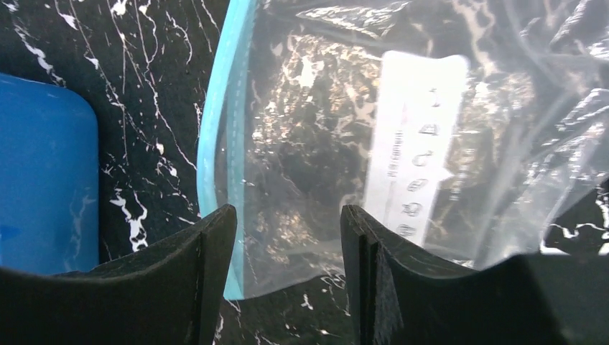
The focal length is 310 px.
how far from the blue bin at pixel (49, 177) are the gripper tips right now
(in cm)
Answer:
16.1
